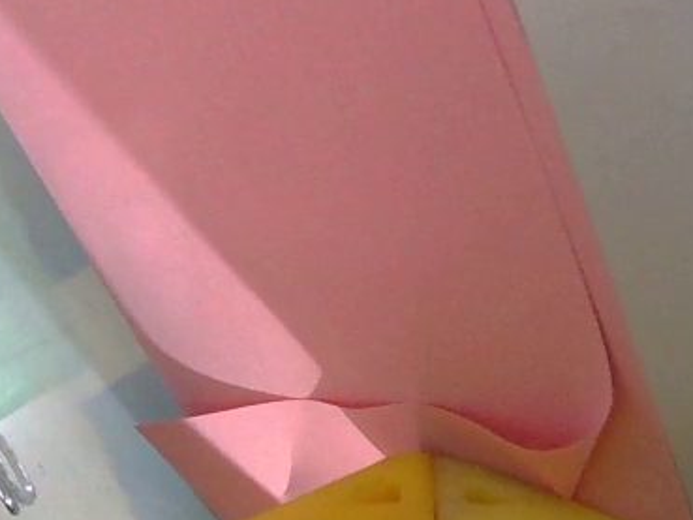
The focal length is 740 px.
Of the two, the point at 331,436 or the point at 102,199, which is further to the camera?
the point at 102,199

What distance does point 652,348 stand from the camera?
0.060 m

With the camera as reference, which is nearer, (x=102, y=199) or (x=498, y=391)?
(x=498, y=391)

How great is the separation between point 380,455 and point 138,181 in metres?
0.058

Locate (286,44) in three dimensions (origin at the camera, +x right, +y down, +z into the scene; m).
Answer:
(-0.006, -0.023, 0.080)

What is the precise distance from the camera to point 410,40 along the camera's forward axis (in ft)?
0.220

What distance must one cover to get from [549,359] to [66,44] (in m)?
0.092

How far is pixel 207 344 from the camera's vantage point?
0.133m

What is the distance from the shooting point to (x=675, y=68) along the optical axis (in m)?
0.047

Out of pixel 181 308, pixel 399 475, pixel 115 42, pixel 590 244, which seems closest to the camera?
pixel 590 244

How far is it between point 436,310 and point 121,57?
6.1 cm

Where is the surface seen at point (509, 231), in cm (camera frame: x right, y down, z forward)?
(1.5, -0.3, 6.8)

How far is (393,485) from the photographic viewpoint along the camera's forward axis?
0.272ft

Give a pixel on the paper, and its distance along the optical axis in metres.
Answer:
[267, 94], 0.087 metres

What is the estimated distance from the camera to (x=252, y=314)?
0.115m

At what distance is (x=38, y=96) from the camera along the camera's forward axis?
0.452ft

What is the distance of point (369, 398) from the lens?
0.101 meters
